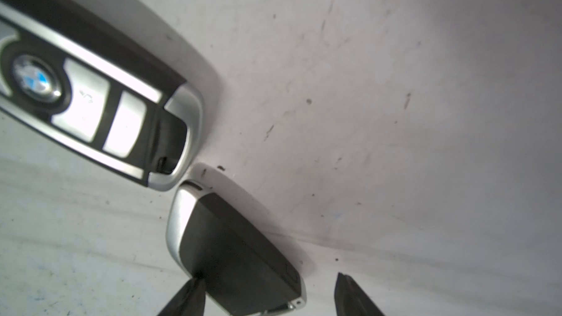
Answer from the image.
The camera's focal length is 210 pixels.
If the robot picked up the BMW fob, it would carry it to the key by moving it to the right in the frame.
In terms of distance from the viewer, the BMW fob is, compared with the key, closer.
the on-screen vertical direction for getting the key to the BMW fob is up
